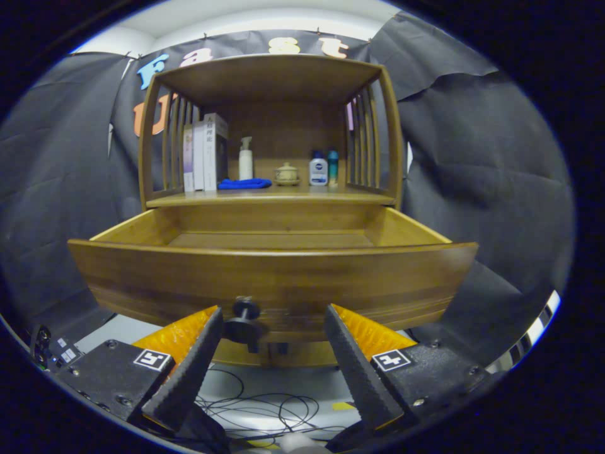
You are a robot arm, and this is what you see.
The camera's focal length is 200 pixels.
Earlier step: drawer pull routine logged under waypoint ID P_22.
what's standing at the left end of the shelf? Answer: a few upright books or boxes
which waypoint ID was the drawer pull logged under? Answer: P_22
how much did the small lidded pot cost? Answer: can't tell from the photo
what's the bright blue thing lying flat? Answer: looks like a folded cloth
Can you estimate how far the point at column 154, row 205 is from the cabinet at column 272, row 82 (inches)? Just the number. Answer: 19.4
Not the pixel distance, the real one: how far is the point at column 372, row 344 from the point at column 321, row 122 (inches)? Just the number. Answer: 29.3
is the point at column 318, row 137 nearer to camera compared to the point at column 372, row 344
Reply YES or NO. Answer: NO
Work out how far the cabinet at column 272, row 82 is from the camera's viewpoint. (Unit: inches) Just the number. Answer: 16.8
